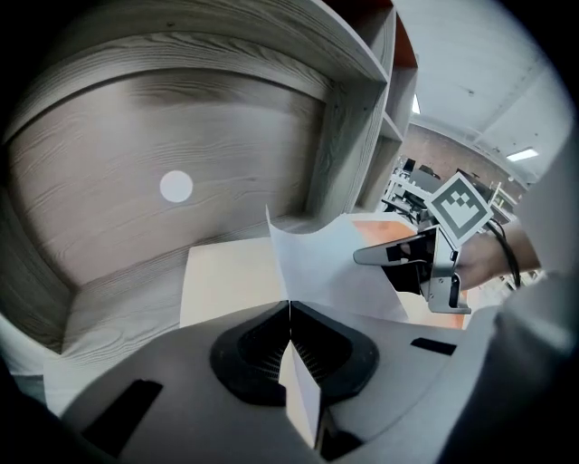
(1) Estimate how far from the lens the surface at <403, 177> is. [millimetres]
Solution: 1729 mm
(2) How far off is the surface at <403, 177> from the surface at <233, 149>, in millimetres?
Solution: 2613 mm
(3) Find the depth of the surface at <233, 149>. [millimetres]
Solution: 196 mm
(4) the depth at the surface at <376, 128>, in millimetres?
Solution: 184 mm
